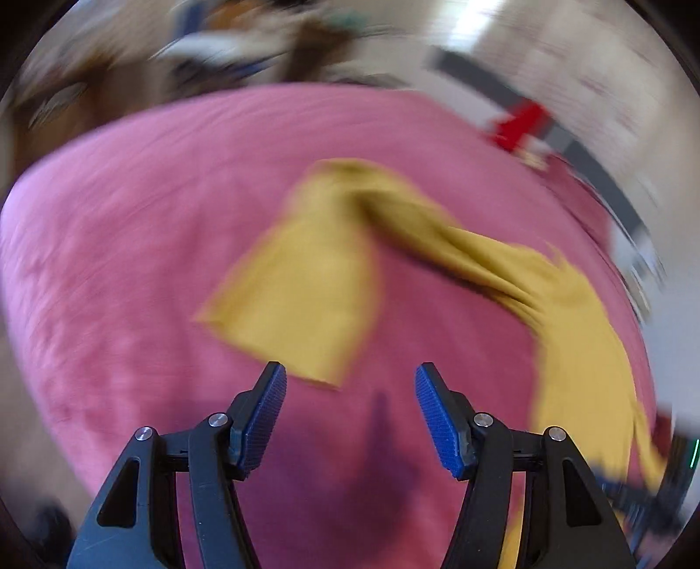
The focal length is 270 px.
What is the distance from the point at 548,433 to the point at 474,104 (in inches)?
73.90

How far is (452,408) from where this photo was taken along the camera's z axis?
0.08 meters

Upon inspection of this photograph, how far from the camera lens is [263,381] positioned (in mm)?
90

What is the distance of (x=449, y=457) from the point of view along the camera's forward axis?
0.07 m

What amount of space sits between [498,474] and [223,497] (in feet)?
0.20

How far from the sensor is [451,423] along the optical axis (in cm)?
7.1

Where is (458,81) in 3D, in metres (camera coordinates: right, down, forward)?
(0.669, -1.342, 1.194)

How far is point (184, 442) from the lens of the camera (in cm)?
6.2

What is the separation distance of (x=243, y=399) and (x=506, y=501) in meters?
0.08

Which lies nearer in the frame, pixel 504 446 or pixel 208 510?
pixel 208 510

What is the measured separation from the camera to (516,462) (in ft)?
0.19

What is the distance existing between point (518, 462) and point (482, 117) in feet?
6.20

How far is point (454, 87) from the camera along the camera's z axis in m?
1.23

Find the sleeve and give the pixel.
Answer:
(306, 280)

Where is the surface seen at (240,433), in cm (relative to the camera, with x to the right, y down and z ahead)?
(-3.0, 3.7, 6.5)

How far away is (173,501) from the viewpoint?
0.159 ft
